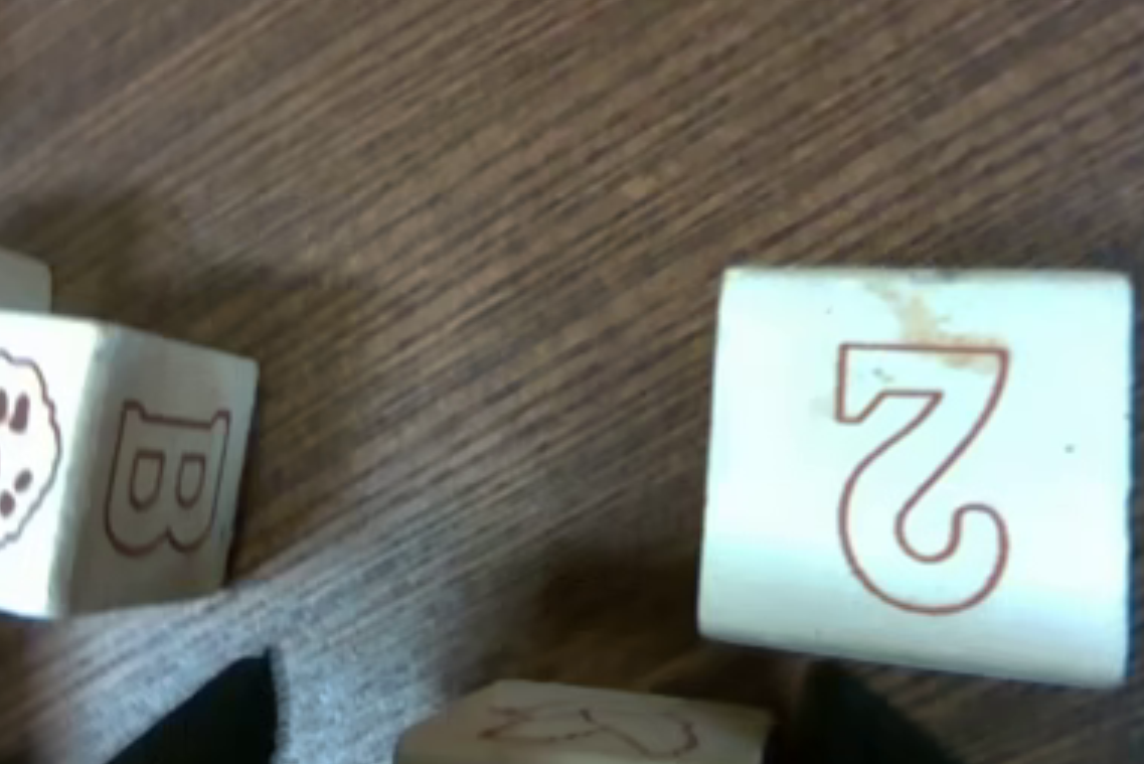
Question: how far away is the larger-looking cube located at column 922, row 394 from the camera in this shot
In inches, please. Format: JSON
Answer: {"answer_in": 3.0}

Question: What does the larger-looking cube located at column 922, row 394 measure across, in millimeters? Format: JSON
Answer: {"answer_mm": 31}

